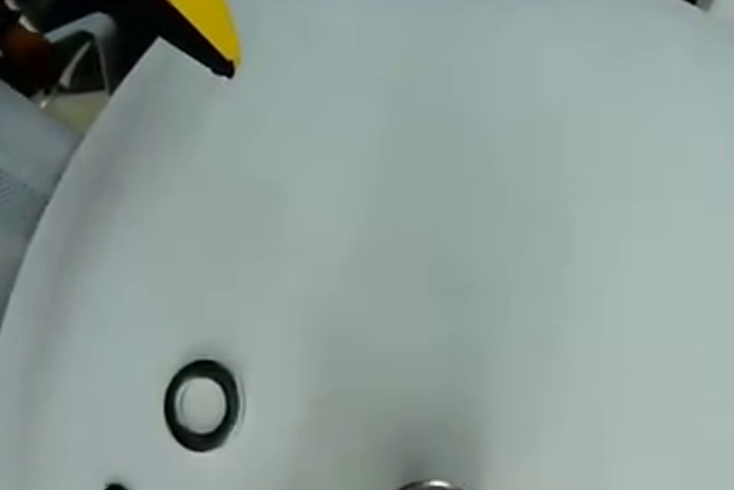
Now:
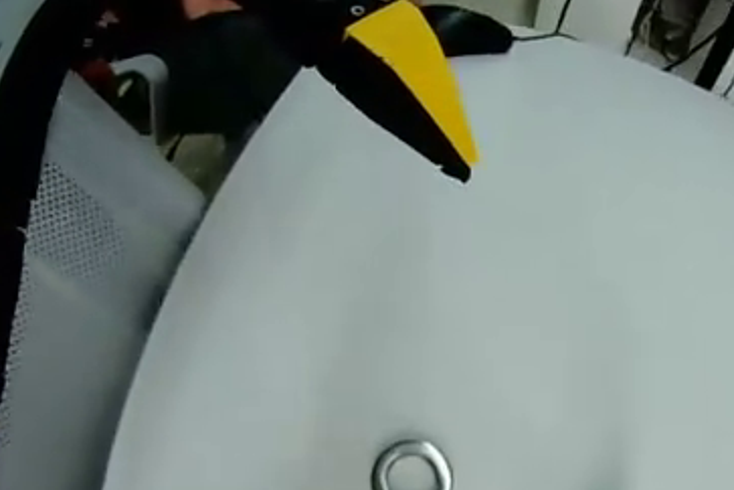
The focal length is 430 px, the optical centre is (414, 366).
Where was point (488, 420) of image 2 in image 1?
[305, 338]
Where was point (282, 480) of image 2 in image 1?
[108, 410]
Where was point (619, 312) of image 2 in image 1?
[497, 206]
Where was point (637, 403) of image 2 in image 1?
[513, 320]
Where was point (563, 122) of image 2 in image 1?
[461, 13]
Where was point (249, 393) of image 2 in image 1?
[90, 323]
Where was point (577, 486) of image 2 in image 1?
[416, 425]
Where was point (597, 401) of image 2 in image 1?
[452, 316]
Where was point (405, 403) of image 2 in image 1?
[218, 322]
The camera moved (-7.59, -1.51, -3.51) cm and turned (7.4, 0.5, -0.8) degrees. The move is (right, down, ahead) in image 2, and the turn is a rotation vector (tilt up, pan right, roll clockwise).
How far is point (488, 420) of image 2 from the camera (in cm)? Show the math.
Same point in image 1: (305, 338)
Lens distortion: small
Without the rotation = (305, 338) rotated by (-7.4, -0.5, 0.8) degrees = (301, 392)
Parallax in x = 301 - 488 = -187 px
Pixels from centre = 301 - 414 = -113 px
Depth = (focal length · move right - pixels from centre · move ahead) / parallax = (430 · (-7.59) - (-113) · (-3.51)) / (-187) = (-3263.7 - 396.63) / (-187) = -3660.33 / (-187) = 19.6 cm
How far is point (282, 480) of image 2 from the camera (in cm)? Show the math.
Same point in image 1: (108, 410)
Lens distortion: too large to triangulate
Depth ≈ 18.3 cm
